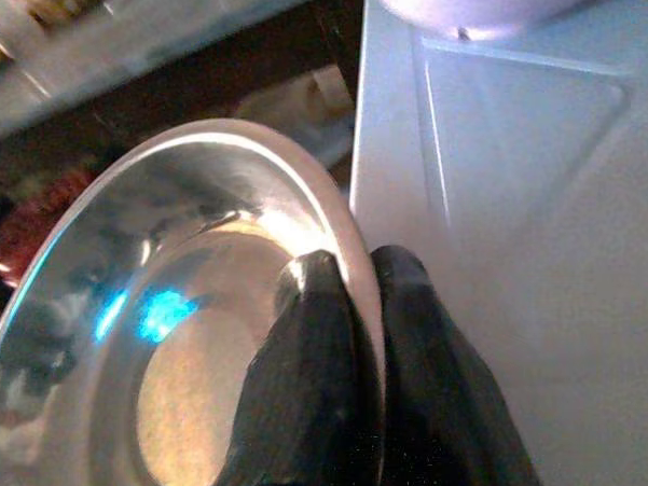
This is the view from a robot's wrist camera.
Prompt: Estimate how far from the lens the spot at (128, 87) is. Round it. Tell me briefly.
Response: The depth of the spot at (128, 87) is 0.48 m.

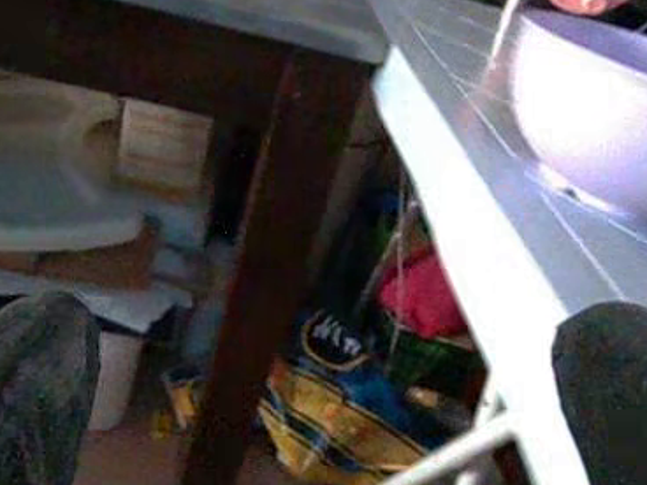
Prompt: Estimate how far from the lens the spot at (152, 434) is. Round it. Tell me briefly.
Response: The depth of the spot at (152, 434) is 0.99 m.

